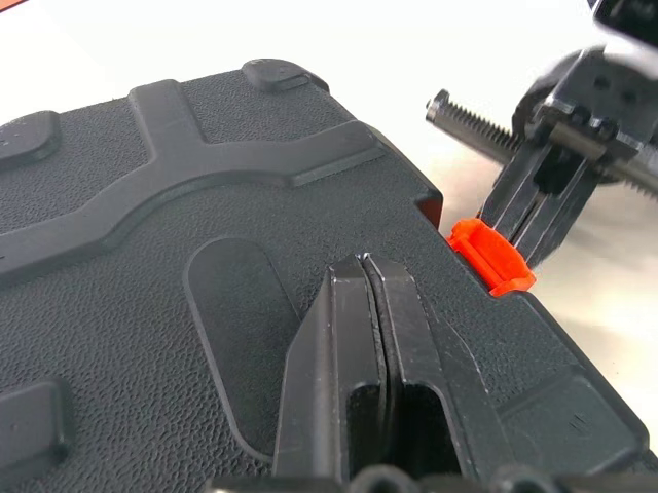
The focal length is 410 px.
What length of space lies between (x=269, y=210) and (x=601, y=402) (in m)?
0.094

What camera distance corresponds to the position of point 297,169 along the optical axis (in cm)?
12.2

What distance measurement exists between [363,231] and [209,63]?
21.1 cm

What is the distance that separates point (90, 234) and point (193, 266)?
0.098 feet

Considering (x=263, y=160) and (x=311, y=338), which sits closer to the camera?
(x=311, y=338)

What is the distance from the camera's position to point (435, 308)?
0.101 metres

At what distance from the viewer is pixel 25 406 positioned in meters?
0.083

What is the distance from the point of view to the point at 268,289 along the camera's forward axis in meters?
0.100

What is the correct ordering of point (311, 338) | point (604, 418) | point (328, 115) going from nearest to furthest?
point (311, 338) < point (604, 418) < point (328, 115)

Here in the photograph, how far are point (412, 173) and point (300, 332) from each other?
75 millimetres

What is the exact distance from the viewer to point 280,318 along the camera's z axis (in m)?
0.095

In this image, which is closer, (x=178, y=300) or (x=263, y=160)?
(x=178, y=300)

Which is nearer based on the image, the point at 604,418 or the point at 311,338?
the point at 311,338

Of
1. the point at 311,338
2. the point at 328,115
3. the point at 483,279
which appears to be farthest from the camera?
the point at 328,115

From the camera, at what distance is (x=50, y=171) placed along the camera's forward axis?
0.412 ft

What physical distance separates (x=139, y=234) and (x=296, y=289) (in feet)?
0.153

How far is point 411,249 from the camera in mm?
111

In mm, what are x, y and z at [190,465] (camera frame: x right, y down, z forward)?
(-27, 41, 77)

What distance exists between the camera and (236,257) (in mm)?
106

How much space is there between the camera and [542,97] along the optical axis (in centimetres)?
14.7

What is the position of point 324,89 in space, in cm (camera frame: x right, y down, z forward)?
(-0.2, -6.3, 15.8)

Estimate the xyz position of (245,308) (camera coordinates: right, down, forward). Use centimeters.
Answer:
(-2.0, 1.4, 9.7)

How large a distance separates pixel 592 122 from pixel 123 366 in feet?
0.515
